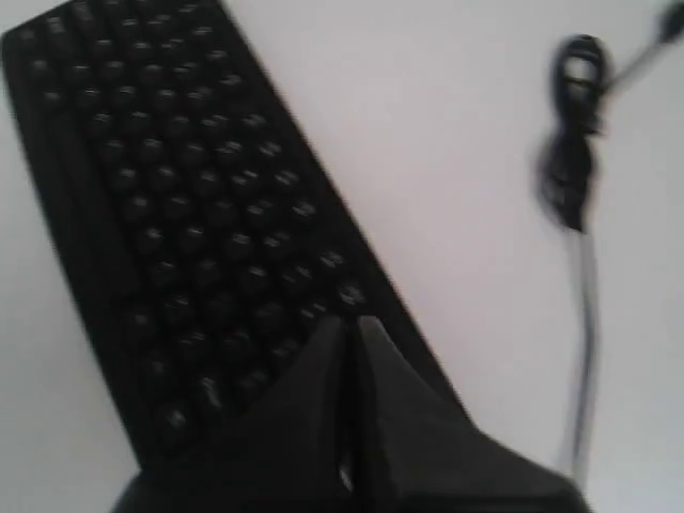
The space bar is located 20.8 cm from the end effector's fingertips.
